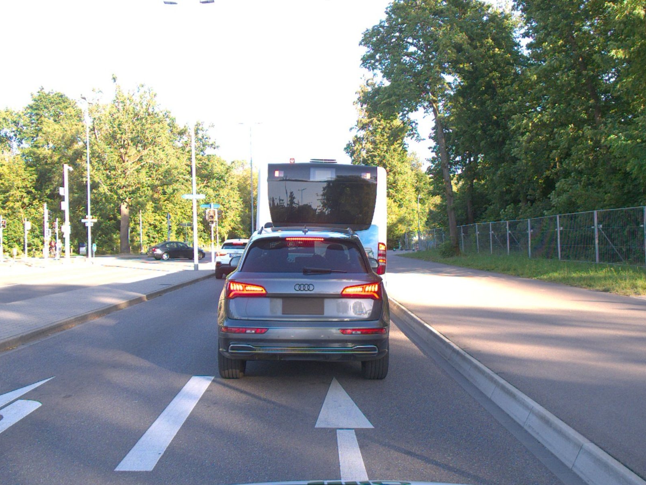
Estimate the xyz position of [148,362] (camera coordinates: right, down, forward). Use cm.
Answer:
(-223, 146, 835)

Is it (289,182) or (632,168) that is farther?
(632,168)

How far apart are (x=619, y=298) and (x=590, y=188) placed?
14.4m

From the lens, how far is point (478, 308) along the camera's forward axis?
12559mm

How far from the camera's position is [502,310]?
12.0m

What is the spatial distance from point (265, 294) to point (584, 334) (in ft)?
15.9

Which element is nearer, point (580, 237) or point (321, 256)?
point (321, 256)

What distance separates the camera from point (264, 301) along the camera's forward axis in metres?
6.59

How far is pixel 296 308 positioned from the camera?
21.6 feet

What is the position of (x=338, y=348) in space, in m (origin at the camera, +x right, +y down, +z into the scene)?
(0.15, 1.01, 6.52)

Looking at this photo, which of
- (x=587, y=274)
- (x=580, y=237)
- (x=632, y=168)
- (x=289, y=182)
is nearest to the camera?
(x=289, y=182)

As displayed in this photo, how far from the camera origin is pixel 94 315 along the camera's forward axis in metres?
12.6

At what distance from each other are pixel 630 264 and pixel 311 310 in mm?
17390

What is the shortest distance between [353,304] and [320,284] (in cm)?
38

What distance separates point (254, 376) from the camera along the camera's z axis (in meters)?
6.62

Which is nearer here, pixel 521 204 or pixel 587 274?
pixel 587 274

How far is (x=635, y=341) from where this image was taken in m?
8.26

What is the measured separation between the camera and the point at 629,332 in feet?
29.5

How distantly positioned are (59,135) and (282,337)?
78.2 metres

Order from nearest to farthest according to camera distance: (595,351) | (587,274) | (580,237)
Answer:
(595,351), (587,274), (580,237)

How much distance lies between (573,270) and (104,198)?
6677 cm

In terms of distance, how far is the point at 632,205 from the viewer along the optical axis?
2319 cm

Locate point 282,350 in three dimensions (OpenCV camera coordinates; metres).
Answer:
(-0.40, 1.01, 6.45)
